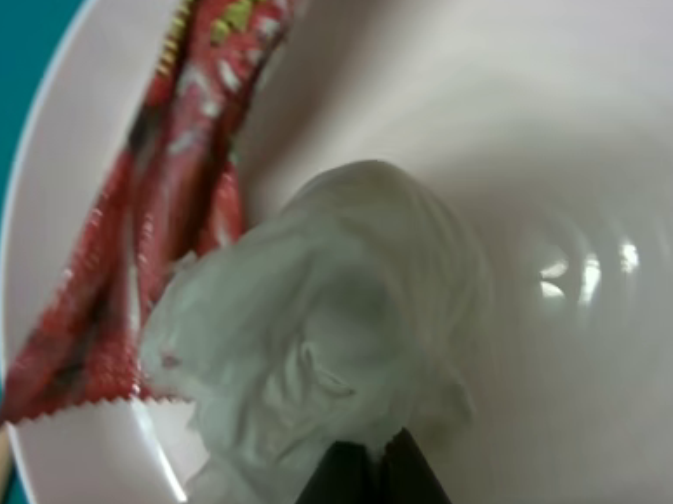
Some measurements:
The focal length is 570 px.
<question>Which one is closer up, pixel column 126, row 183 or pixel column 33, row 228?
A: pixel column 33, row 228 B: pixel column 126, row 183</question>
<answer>B: pixel column 126, row 183</answer>
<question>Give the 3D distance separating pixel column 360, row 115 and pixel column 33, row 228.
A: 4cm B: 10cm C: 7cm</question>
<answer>C: 7cm</answer>
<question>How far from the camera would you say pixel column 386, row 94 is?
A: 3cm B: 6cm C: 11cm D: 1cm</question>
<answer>C: 11cm</answer>
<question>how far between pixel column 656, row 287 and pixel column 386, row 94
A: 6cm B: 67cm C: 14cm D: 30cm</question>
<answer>A: 6cm</answer>
